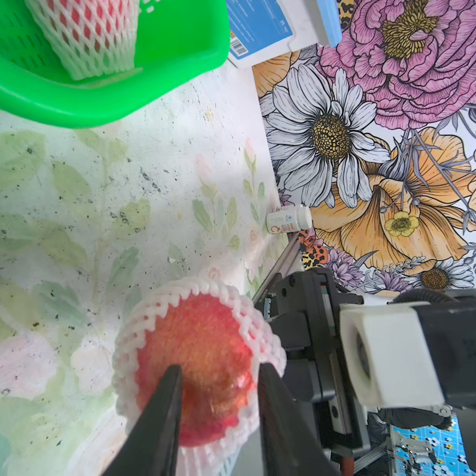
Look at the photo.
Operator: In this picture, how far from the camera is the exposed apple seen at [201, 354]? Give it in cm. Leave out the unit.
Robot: 10.4
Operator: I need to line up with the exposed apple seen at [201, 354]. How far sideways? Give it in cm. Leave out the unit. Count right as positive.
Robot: -0.9
